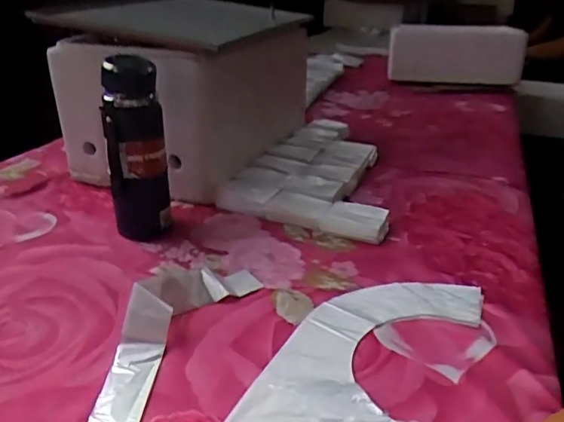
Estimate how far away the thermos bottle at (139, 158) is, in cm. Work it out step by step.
Edges: (123, 54), (148, 240)
Actual span ~ 25.1 cm
Apparent span = sqrt((148 - 123)**2 + (240 - 54)**2) = 188 px
Focal length ~ 530 px
Depth = focal length * actual span / apparent span = 530 * 25.1 / 188 = 70.8 cm
